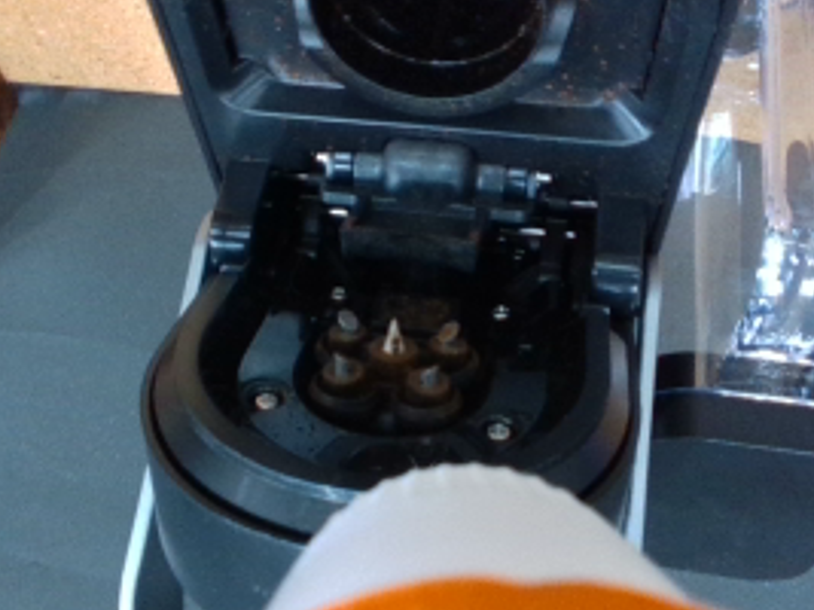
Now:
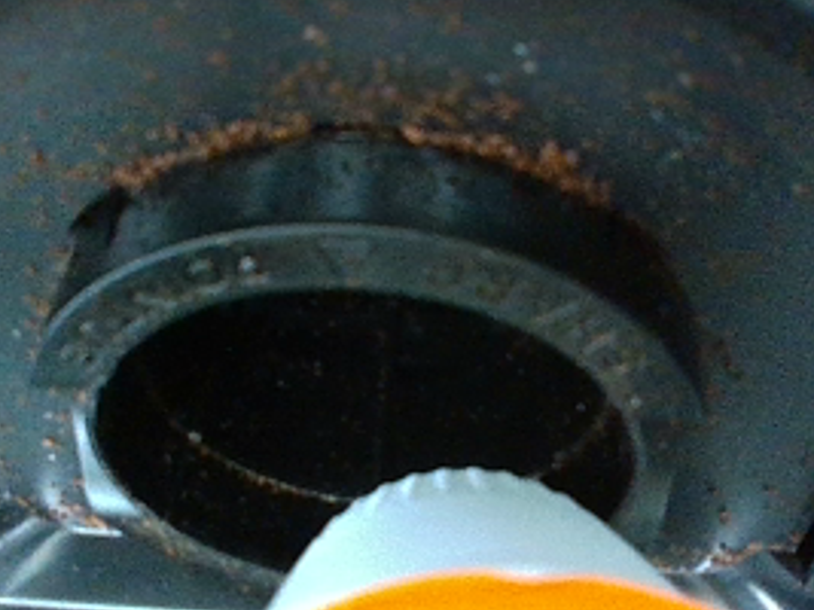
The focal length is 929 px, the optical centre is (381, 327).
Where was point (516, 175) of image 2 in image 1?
out of view
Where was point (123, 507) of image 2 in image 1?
[316, 43]
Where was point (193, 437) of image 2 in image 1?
[346, 18]
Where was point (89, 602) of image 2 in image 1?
[291, 113]
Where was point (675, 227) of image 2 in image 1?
out of view
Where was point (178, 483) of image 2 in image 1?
[339, 37]
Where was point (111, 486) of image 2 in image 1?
[313, 30]
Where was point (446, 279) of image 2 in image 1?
out of view
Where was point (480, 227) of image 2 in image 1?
out of view
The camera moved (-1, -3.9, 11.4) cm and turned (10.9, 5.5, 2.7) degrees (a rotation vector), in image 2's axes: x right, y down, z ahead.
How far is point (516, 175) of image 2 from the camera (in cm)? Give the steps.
Match in image 1: out of view, so can't triangulate
Estimated depth ≈ 6.7 cm
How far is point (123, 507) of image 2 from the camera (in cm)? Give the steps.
Match in image 1: (316, 43)
Lens distortion: small
Without the rotation = (316, 43) rotated by (-10.9, -5.5, -2.7) degrees = (221, 231)
Disparity in y = 231 − 507 = -276 px
Pixels from centre = 231 − 327 = -96 px
Depth = (focal length × move down − pixels from centre × move ahead) ÷ disparity = (929 × (-3.9) − (-96) × 11.4) ÷ (-276) = (-3623.1 − (-1094.4)) ÷ (-276) = -2528.7 ÷ (-276) = 9.2 cm
